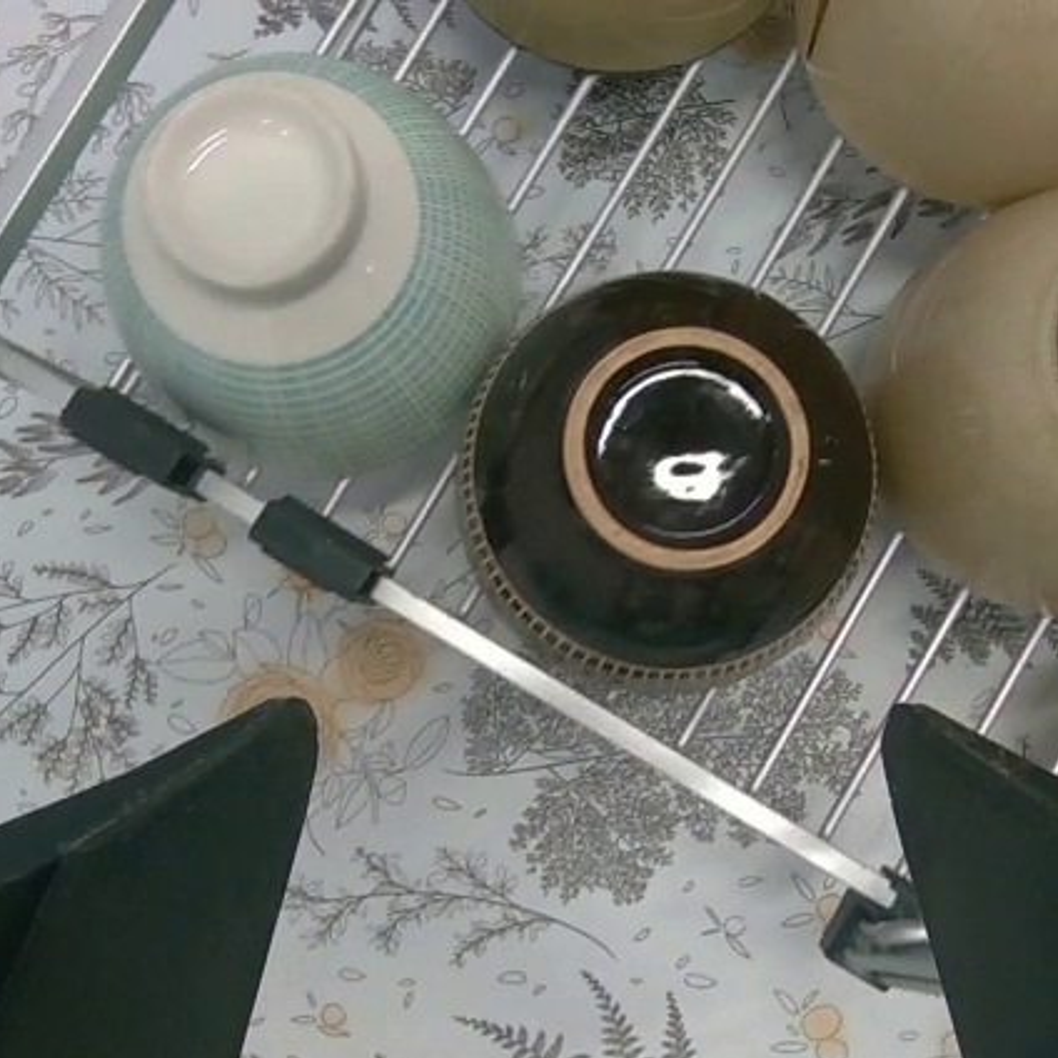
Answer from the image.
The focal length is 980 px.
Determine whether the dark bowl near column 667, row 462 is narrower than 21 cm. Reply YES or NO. YES
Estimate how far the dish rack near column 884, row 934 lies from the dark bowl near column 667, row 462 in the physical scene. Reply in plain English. The dark bowl near column 667, row 462 and the dish rack near column 884, row 934 are 13.1 cm apart.
